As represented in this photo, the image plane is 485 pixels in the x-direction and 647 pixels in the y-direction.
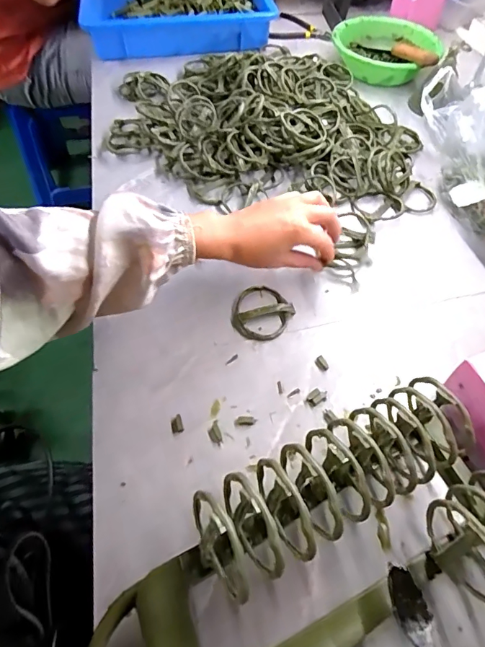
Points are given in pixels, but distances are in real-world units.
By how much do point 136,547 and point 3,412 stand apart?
95.8 centimetres

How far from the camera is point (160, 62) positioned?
0.774 metres

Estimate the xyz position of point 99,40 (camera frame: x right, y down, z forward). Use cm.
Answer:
(-27.3, -54.2, 74.1)

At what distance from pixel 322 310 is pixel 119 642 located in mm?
334

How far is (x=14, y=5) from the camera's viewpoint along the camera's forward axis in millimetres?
901

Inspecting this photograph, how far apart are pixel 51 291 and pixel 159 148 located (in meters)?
0.354

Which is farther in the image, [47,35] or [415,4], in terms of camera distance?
[47,35]

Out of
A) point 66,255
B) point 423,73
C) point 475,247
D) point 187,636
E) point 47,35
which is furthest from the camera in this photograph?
point 47,35

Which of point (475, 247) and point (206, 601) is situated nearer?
point (206, 601)

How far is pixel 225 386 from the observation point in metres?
0.452

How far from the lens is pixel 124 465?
0.414 metres

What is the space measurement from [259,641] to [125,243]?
12.41 inches

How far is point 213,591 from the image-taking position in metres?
0.369

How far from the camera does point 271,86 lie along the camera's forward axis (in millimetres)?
678

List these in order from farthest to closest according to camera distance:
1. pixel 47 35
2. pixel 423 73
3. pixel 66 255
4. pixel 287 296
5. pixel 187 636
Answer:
pixel 47 35, pixel 423 73, pixel 287 296, pixel 66 255, pixel 187 636

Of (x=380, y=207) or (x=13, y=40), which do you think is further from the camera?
(x=13, y=40)

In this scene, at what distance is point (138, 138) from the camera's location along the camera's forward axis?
637mm

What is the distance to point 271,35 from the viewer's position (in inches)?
32.29

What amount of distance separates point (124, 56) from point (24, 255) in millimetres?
665

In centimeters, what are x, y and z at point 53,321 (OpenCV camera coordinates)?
(-16.9, -0.8, 39.7)

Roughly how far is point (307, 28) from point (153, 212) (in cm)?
74.9

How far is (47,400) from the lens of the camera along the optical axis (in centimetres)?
121.8

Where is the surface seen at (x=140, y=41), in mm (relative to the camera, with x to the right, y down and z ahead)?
(-202, -559, 766)
